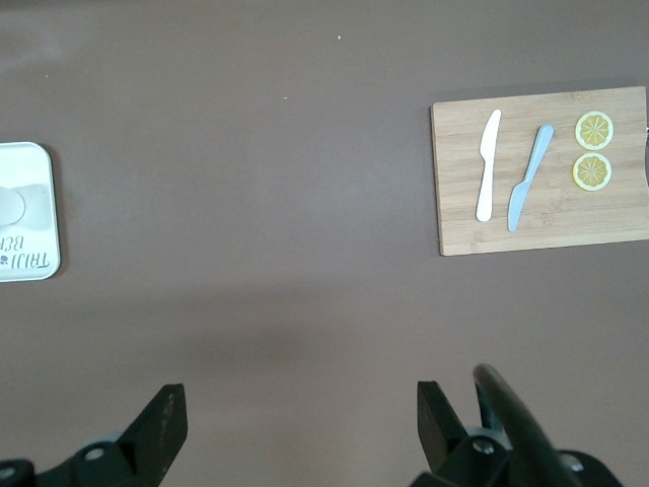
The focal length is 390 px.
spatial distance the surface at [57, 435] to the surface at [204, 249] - 400 mm
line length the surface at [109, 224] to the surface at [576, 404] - 815 mm
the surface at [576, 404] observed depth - 635 mm
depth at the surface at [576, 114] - 607 mm
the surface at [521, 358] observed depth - 633 mm
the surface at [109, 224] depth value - 630 mm
